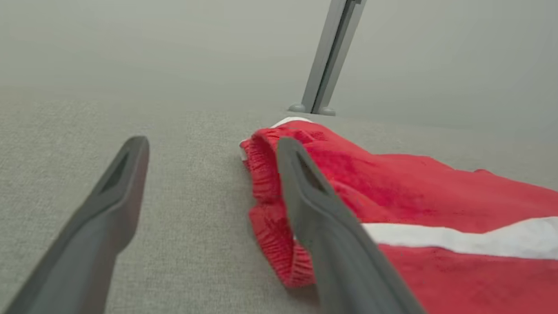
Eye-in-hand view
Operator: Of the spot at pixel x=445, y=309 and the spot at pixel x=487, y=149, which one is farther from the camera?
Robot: The spot at pixel x=487, y=149
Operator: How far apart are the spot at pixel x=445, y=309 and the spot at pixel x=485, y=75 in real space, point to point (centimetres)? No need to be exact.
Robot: 75 centimetres
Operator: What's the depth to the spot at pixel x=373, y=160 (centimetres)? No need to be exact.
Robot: 27 centimetres
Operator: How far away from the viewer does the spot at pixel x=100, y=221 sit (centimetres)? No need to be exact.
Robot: 7 centimetres
